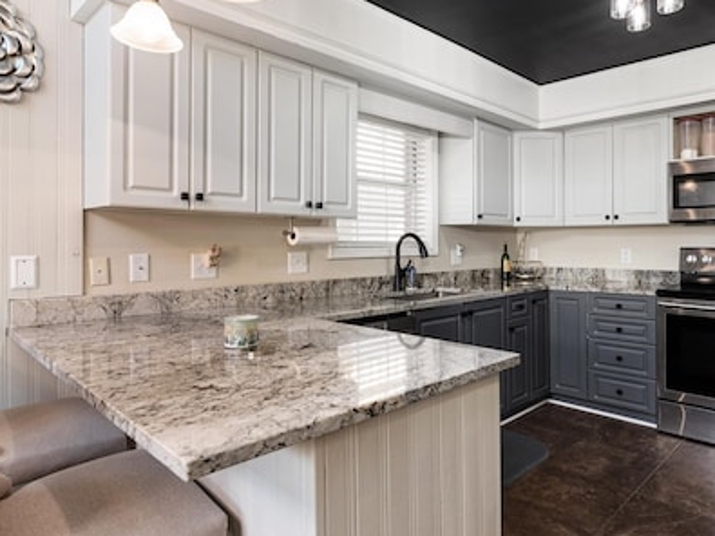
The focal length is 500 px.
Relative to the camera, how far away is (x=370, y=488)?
3.53 ft

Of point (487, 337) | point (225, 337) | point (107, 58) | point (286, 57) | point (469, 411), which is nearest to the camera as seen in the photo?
point (469, 411)

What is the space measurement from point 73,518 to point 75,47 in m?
1.93

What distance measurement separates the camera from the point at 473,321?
10.4 ft

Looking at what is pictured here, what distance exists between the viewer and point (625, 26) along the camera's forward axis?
9.35 feet

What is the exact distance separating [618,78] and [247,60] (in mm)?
2687

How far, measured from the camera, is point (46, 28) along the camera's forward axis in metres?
2.15

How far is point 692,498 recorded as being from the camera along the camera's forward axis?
7.72 feet

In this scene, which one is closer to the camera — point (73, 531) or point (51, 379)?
point (73, 531)

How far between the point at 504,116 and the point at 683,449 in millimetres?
2521

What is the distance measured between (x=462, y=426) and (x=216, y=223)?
1810 mm

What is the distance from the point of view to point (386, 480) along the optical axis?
1111 millimetres

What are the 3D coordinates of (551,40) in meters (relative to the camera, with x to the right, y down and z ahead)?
(1.23, -1.44, 3.09)

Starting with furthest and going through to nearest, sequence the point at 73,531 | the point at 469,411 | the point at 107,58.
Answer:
the point at 107,58, the point at 469,411, the point at 73,531

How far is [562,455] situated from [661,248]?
1.89 m

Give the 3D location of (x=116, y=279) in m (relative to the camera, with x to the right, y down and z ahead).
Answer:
(-1.06, 0.05, 2.34)

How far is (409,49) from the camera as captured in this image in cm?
291

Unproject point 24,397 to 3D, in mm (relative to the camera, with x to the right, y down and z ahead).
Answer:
(-1320, 516, 2132)

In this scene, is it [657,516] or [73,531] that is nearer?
[73,531]

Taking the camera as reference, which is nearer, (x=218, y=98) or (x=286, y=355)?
(x=286, y=355)

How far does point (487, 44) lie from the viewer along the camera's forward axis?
3183 millimetres

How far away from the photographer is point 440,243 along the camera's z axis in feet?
12.7

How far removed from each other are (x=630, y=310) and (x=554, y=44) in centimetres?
187
